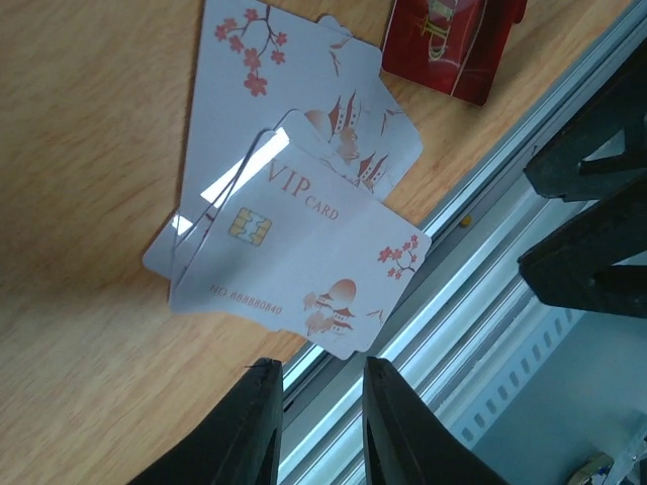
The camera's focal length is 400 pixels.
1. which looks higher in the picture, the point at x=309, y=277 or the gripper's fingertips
the point at x=309, y=277
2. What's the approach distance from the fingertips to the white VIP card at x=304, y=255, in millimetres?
43 mm
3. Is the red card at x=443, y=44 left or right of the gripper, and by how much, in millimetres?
right 39 mm
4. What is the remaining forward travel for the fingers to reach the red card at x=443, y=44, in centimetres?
8 cm
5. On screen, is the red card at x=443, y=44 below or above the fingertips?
above
